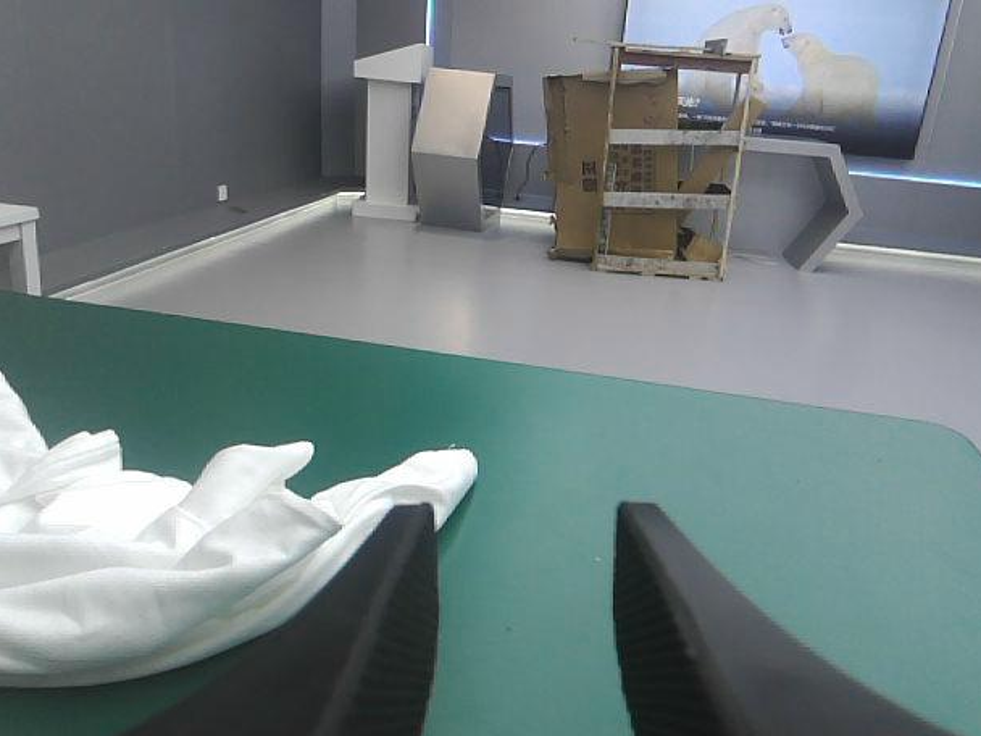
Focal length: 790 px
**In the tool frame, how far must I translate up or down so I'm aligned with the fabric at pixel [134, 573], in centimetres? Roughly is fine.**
down: 14 centimetres

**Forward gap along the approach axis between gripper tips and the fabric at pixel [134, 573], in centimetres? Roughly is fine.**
about 18 centimetres

